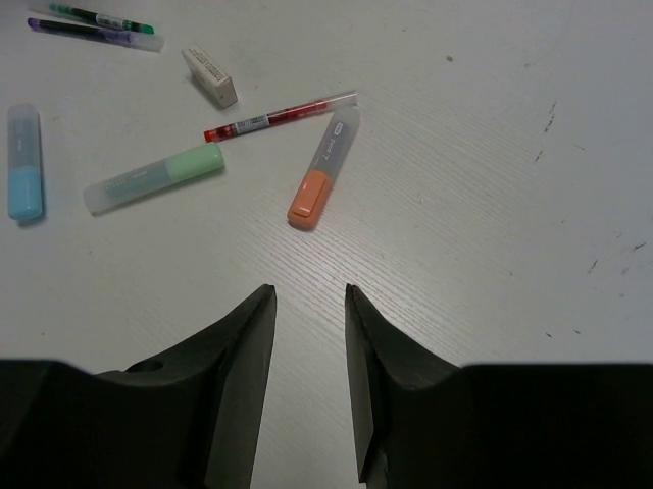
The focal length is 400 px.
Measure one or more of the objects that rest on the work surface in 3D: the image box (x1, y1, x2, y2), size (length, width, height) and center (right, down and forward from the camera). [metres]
orange highlighter: [288, 107, 360, 230]; [0.120, 0.025, 0.017]; [0.000, -0.066, 0.336] m
green highlighter: [84, 143, 224, 214]; [0.119, 0.024, 0.017]; [-0.144, -0.054, 0.334] m
blue highlighter: [8, 104, 43, 221]; [0.119, 0.025, 0.017]; [-0.258, -0.072, 0.343] m
white eraser: [182, 45, 238, 108]; [0.055, 0.020, 0.030]; [-0.106, -0.150, 0.362] m

